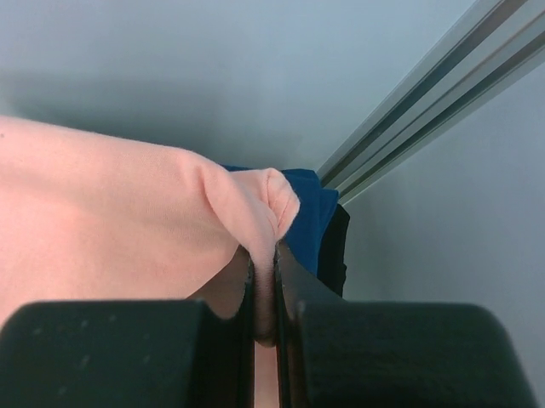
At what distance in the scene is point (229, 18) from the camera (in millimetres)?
137

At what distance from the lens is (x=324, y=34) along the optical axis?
0.493 feet

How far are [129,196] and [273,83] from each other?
3.78 inches

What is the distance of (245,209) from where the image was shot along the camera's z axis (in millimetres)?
125

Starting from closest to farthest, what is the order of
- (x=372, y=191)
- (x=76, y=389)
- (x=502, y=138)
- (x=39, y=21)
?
(x=76, y=389) < (x=39, y=21) < (x=502, y=138) < (x=372, y=191)

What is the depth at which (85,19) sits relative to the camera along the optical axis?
5.18 inches

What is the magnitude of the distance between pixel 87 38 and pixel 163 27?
33mm

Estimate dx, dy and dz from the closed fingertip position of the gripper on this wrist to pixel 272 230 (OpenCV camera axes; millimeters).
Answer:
(2, -9, -21)

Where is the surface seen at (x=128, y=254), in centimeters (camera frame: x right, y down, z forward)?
(-6.1, 2.2, 14.2)

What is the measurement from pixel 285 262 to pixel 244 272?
0.02 metres

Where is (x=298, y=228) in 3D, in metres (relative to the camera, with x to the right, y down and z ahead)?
(0.017, 0.015, 0.191)

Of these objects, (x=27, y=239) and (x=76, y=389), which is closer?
(x=76, y=389)

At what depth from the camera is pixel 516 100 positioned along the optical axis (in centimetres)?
15.5

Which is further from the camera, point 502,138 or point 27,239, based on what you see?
point 502,138

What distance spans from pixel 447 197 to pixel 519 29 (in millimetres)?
91

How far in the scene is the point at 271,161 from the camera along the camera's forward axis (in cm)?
26.5

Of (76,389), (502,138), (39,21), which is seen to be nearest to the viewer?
(76,389)

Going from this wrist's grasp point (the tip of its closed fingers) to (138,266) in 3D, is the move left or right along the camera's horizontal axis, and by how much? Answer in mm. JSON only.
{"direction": "left", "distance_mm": 55}

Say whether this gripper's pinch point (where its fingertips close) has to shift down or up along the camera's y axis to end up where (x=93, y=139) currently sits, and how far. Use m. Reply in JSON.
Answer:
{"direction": "up", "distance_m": 0.046}

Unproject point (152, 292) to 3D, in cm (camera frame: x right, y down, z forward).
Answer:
(-4.9, 3.8, 13.9)

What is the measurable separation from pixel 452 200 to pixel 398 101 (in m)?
0.07

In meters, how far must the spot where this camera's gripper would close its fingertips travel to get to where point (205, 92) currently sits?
0.09

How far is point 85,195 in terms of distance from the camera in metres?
0.14

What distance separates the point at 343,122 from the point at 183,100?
0.344 ft

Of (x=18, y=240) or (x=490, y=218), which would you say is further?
(x=490, y=218)

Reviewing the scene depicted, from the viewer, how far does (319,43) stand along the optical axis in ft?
0.51

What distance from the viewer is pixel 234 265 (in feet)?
0.36
